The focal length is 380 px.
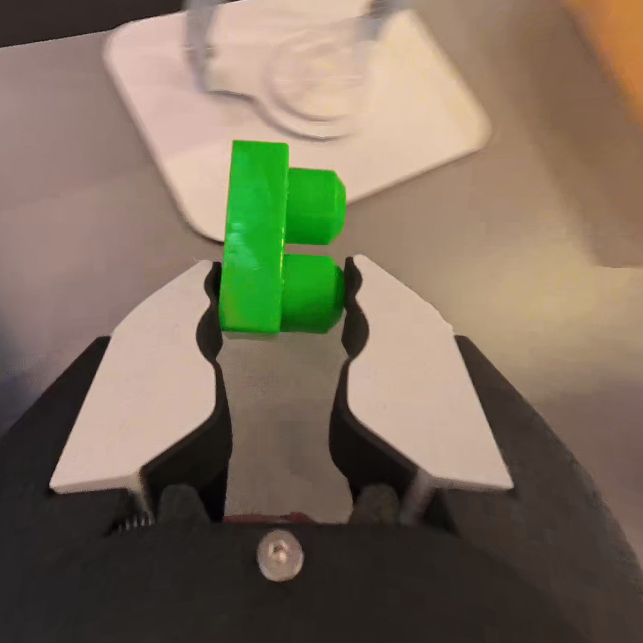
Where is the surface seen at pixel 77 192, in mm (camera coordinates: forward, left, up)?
(187, 133, 71)

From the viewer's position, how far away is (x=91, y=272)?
0.593 ft

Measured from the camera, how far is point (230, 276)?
0.369 feet

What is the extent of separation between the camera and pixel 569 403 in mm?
248

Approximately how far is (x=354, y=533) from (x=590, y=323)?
27.4 cm

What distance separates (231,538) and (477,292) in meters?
0.23

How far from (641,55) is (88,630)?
46.4 cm

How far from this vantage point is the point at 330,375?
20.7 centimetres

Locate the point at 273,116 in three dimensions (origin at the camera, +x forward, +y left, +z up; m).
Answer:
(0.223, 0.031, 0.128)

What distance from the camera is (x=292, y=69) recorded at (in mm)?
234

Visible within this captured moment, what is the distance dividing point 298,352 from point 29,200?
0.16m

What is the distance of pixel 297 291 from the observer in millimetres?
120

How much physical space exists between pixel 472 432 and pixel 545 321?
0.22 meters

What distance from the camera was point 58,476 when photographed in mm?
60

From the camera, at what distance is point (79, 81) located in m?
0.20

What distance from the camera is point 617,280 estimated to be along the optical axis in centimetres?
28.4

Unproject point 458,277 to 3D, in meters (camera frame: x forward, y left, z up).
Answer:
(0.246, -0.084, 0.029)
